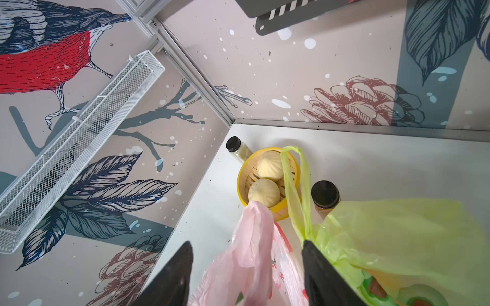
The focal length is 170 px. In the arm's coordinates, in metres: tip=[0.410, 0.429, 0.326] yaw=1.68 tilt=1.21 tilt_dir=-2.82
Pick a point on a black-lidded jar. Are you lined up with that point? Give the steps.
Black-lidded jar: at (325, 196)
Going straight down, the gripper lands at: (330, 288)
Offset right in the picture ~ 0.038 m, ignoring height (the point only appears left of the landing spot because of the viewpoint)
Offset up in the picture ~ 0.109 m
Picture right, in the arm's axes = (cos(yaw), sin(yaw)) = (cos(1.68), sin(1.68)) = (-0.109, 0.994)
Picture up, in the arm's axes = (-sin(yaw), cos(yaw)) = (-0.994, -0.109)
Move = offset right * picture right + offset up * picture up = 0.038 * (-0.109, 0.994) + 0.109 * (-0.994, -0.109) = (-0.112, 0.026) m
New position = tip + move = (0.410, 0.429) + (-0.112, 0.026) = (0.298, 0.455) m
Length of the move = sqrt((-0.112)**2 + 0.026**2) = 0.115 m
Lined up (within 0.02 m)? 0.115 >= 0.02, so no
